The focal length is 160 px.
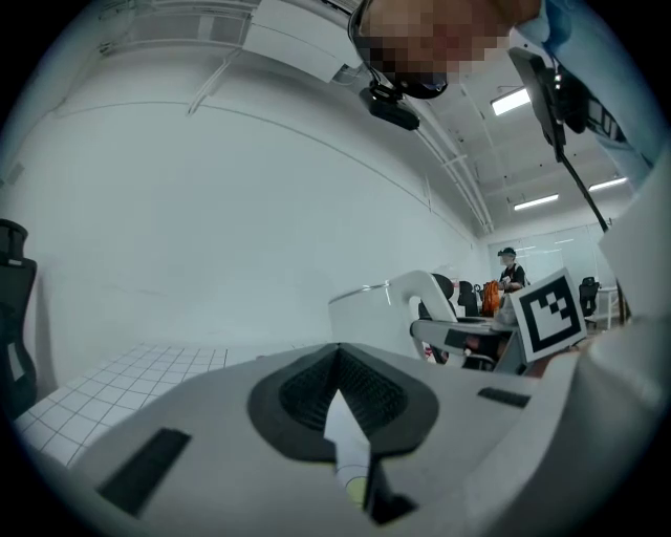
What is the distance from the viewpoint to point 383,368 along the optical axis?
0.232 ft

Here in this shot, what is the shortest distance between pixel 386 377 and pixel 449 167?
2316 millimetres

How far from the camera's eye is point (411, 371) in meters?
0.065

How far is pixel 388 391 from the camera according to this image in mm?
60

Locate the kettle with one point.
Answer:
(372, 314)

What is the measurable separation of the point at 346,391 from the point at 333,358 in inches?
1.05

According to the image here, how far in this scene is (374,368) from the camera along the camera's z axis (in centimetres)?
7.1

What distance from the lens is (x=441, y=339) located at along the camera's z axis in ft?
0.526

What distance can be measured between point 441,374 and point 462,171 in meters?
2.444

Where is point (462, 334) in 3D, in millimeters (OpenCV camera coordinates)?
(138, 74, 141)

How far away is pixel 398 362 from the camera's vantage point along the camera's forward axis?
0.075m

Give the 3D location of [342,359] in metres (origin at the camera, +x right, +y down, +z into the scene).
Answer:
(0.003, 0.061, 0.095)

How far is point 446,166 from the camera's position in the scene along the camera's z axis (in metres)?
1.462

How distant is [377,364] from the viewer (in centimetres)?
7.5
